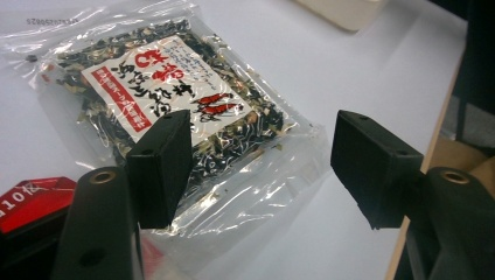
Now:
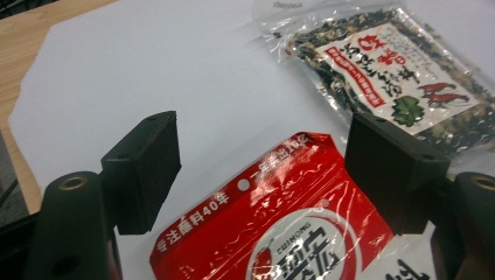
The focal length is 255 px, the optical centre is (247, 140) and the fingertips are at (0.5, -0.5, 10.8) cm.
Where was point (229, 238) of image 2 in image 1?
out of view
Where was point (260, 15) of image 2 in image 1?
[8, 36]
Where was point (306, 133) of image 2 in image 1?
[32, 181]
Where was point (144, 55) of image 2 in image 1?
out of view
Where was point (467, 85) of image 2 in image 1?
[245, 93]
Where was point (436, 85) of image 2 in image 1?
[212, 97]
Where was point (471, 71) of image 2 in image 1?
[251, 78]
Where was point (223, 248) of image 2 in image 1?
out of view
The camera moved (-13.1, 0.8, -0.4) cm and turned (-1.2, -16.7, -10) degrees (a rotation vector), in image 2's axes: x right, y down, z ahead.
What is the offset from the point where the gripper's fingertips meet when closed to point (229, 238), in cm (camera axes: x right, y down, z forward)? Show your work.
Match in image 1: out of view, so can't triangulate
Depth ≈ 16.2 cm
Right of the camera = (x − centre x) × depth / focal length = (229 − 247) × 16.2 / 255 = -1.1 cm
Down from the camera = (y − centre y) × depth / focal length = (238 − 140) × 16.2 / 255 = 6.2 cm
From the fingertips = (right, down, depth) − fingertips = (-1.1, 6.2, 16.2) − (0.5, -0.5, 10.8) = (-1.6, 6.7, 5.4) cm
Would closing now pinch that exact spot? no
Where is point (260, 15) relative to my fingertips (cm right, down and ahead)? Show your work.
Match in image 1: (8, 36)
Lens distortion: small
With the camera's turn undone = (8, 36) rotated by (1.2, 16.7, 10) degrees = (135, 21)
Parallax in x = 135 − 260 = -125 px
Pixels from centre = 135 − 247 = -112 px
Depth = (focal length × move right − pixels from centre × move ahead) / parallax = (255 × (-13.1) − (-112) × (-0.4)) / (-125) = (-3340.5 − 44.8) / (-125) = -3385.3 / (-125) = 27.1 cm
Right of the camera = (x − centre x) × depth / focal length = (260 − 247) × 27.1 / 255 = 1.4 cm
Down from the camera = (y − centre y) × depth / focal length = (15 − 140) × 27.1 / 255 = -13.3 cm
From the fingertips = (right, down, depth) − fingertips = (1.4, -13.3, 27.1) − (0.5, -0.5, 10.8) = (0.9, -12.8, 16.3) cm
Would closing now pinch that exact spot? no
